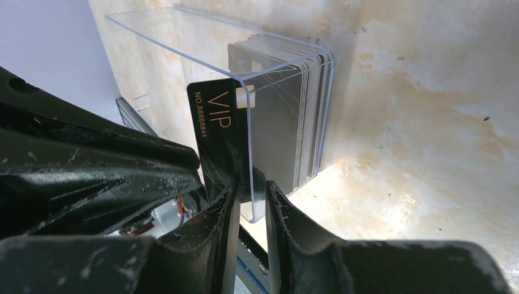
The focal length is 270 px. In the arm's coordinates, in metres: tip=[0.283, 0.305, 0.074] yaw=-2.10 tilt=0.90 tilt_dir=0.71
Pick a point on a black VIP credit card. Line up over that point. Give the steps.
Black VIP credit card: pixel (218, 119)
Where the gripper would land: (286, 166)
Offset right in the image: about -0.017 m
Offset up in the image: about 0.037 m
Image right, in the arm's axes = (cos(yaw), sin(yaw)) = (cos(-2.10), sin(-2.10)) = (-0.505, -0.863)
Image up, in the arm's axes = (-sin(yaw), cos(yaw)) = (0.863, -0.505)
Move = offset right * image right + offset up * image up = -0.017 * (-0.505, -0.863) + 0.037 * (0.863, -0.505) = (0.041, -0.004) m
Goal = tip + move = (0.283, 0.305) + (0.041, -0.004) = (0.324, 0.301) m
Distance to move = sqrt(0.041^2 + (-0.004)^2) = 0.041 m
Already lined up (within 0.02 m)? 0.041 >= 0.02, so no
